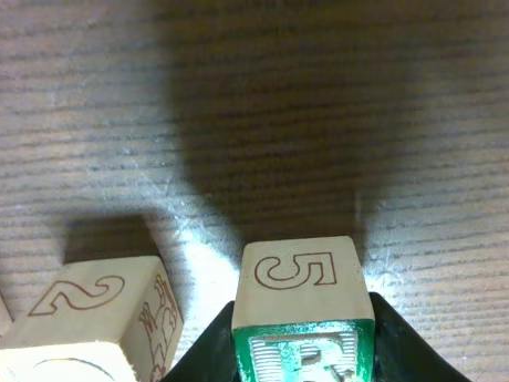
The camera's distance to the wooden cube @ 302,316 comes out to 0.08 m.
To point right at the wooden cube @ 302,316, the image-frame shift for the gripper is up.
